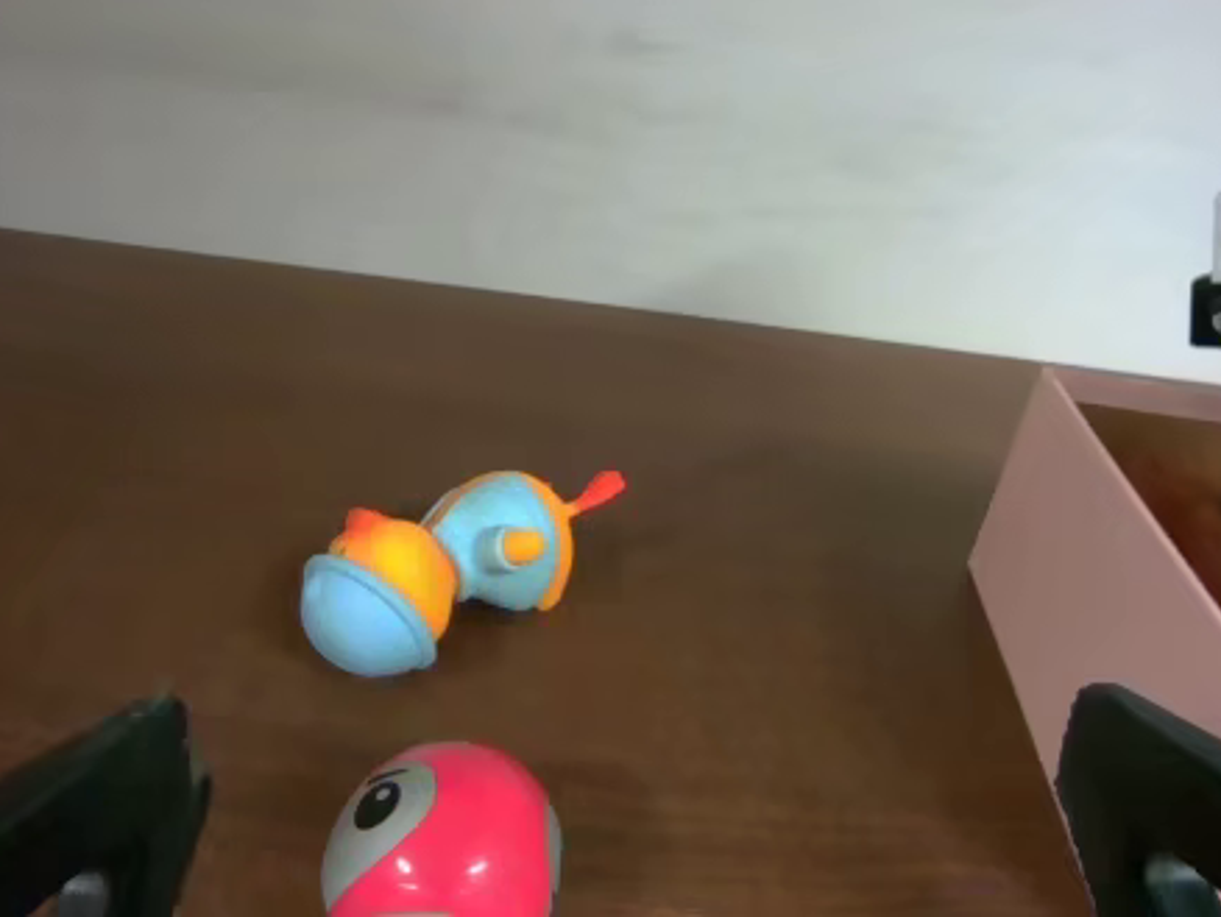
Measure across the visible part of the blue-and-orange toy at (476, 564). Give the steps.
True size: about 9.8 cm
Edges: (303, 613), (572, 538)
Size in the image = sqrt((572 - 303)^2 + (613 - 538)^2) = 279 px
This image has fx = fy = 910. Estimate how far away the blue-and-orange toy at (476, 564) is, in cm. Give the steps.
Depth = focal length * true size / size in the image = 910 * 9.8 / 279 = 32.0 cm
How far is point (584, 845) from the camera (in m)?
0.274
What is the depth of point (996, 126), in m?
0.559
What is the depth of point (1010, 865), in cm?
28.3
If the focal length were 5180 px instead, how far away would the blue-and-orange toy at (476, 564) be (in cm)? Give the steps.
Depth = focal length * true size / size in the image = 5180 * 9.8 / 279 = 181.9 cm
